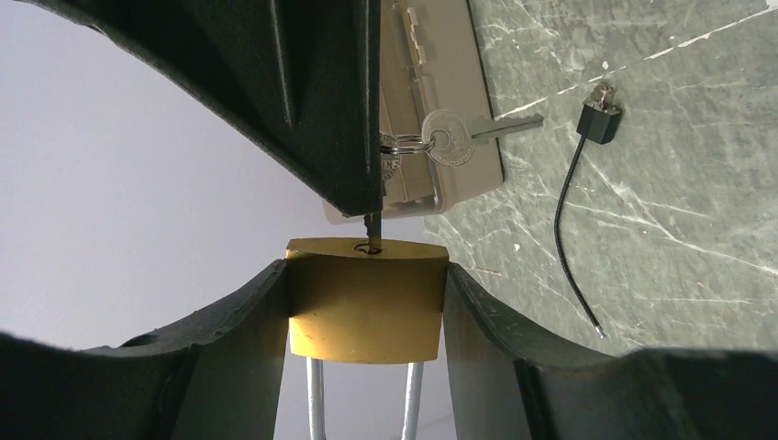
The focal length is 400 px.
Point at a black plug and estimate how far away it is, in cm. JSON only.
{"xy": [601, 115], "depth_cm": 37.1}
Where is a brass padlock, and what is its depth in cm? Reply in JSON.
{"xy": [365, 309], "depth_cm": 13.9}
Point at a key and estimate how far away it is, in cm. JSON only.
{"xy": [455, 133], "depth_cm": 13.3}
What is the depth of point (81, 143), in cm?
58.9
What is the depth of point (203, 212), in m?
0.656
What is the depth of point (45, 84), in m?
0.571
